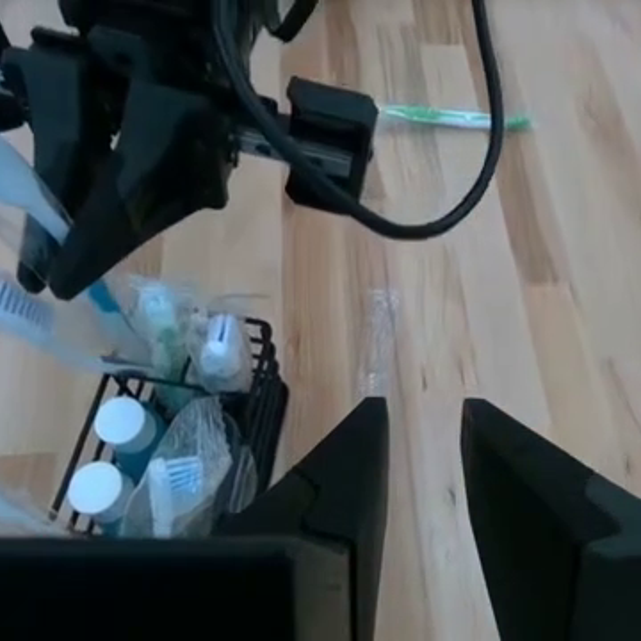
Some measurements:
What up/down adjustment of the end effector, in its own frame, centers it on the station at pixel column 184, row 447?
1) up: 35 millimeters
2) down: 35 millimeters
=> 2
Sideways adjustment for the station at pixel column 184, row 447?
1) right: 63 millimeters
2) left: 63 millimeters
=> 2
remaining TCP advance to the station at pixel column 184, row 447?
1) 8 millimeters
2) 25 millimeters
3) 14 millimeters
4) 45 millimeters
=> 4
